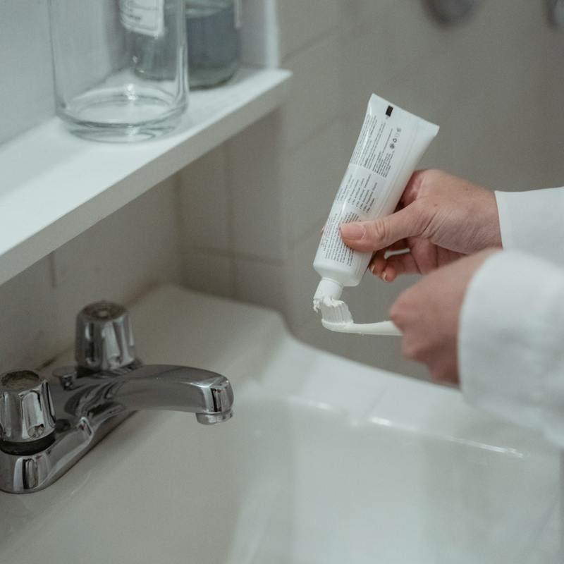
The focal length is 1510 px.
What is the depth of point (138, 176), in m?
1.011
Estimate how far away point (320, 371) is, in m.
1.186
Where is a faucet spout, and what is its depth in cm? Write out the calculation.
Position in the image: (151, 393)
Opposite edges: (65, 394), (232, 393)
Span in the image = √((232 - 65)² + (394 - 393)²) = 167 px
Real span ≈ 11.2 cm
Depth = focal length × real span / span in the image = 1510 × 11.2 / 167 = 101.3 cm
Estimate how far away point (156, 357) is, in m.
1.156
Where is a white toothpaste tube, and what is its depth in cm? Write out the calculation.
Position in the image: (370, 189)
Opposite edges: (315, 307), (404, 111)
Span in the image = √((404 - 315)² + (307 - 111)²) = 215 px
Real span ≈ 14.5 cm
Depth = focal length × real span / span in the image = 1510 × 14.5 / 215 = 101.8 cm
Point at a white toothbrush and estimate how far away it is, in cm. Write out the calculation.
Position in the image: (346, 323)
Opposite edges: (319, 307), (400, 335)
Span in the image = √((400 - 319)² + (335 - 307)²) = 86 px
Real span ≈ 5.8 cm
Depth = focal length × real span / span in the image = 1510 × 5.8 / 86 = 101.8 cm
